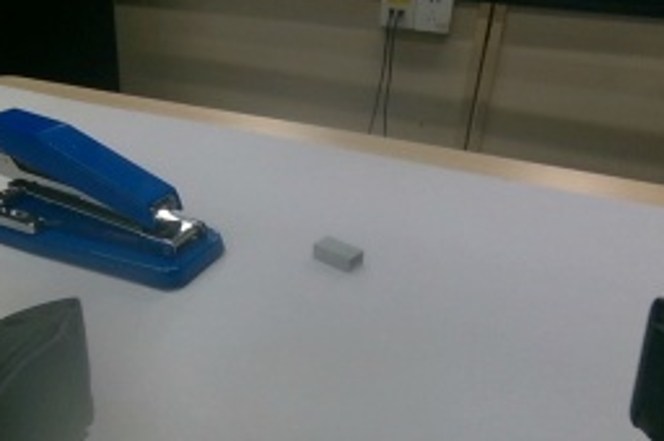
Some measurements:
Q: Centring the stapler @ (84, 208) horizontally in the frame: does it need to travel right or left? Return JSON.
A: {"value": "right"}
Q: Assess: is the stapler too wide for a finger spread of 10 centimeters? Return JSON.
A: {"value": false}
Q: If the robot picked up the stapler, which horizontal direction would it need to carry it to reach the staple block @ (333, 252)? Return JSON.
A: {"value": "right"}
